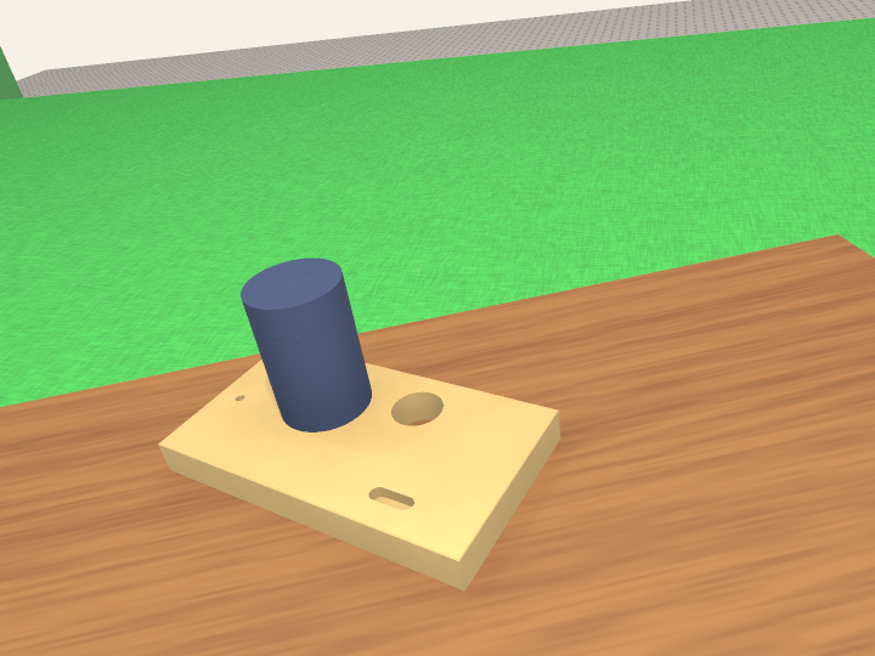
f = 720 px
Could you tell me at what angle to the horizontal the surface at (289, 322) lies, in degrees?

Roughly 90°

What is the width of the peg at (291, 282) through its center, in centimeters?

Roughly 4.4 cm

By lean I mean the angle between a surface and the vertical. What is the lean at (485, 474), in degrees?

Roughly 90°

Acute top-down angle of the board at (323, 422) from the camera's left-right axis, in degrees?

Roughly 31°

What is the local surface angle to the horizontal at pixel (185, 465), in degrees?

Roughly 90°

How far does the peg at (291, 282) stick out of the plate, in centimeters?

Roughly 6.5 cm

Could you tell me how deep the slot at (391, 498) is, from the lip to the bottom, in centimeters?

Roughly 0.6 cm

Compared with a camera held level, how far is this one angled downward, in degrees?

Roughly 32°

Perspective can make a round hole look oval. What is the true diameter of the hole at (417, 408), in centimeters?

Roughly 2.4 cm

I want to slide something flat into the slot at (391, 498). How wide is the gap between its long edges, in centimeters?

Roughly 0.7 cm

